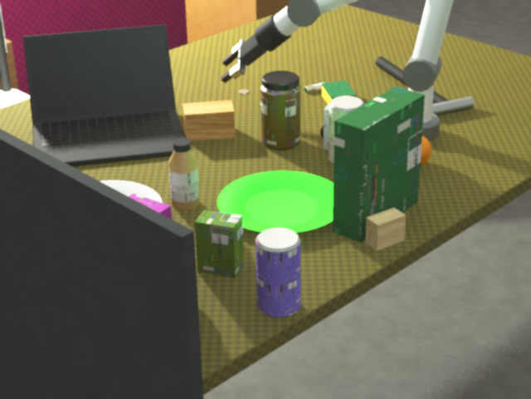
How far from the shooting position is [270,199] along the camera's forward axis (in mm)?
1846

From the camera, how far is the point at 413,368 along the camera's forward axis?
2.663m

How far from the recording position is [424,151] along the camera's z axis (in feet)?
6.315

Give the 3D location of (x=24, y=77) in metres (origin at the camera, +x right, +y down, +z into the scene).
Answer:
(-0.965, -0.486, 4.106)

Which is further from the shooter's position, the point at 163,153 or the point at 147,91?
the point at 147,91

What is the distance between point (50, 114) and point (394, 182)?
790 millimetres

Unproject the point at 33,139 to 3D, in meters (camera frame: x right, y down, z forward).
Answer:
(-0.466, -0.121, 2.064)

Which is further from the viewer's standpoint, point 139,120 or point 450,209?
point 139,120

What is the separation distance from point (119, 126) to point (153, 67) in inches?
6.37

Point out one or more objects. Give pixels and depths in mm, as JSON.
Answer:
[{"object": "can", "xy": [278, 272], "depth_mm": 1488}, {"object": "plate", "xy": [280, 200], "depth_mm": 1840}]

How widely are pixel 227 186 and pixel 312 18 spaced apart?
0.392m

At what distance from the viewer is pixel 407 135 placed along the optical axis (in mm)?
1730

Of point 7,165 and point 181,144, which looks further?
point 181,144

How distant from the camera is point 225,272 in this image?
5.340 feet

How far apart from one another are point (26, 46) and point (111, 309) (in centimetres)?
87.5

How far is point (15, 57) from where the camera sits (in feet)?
13.269

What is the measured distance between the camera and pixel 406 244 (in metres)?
1.709

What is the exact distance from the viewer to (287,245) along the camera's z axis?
4.853ft
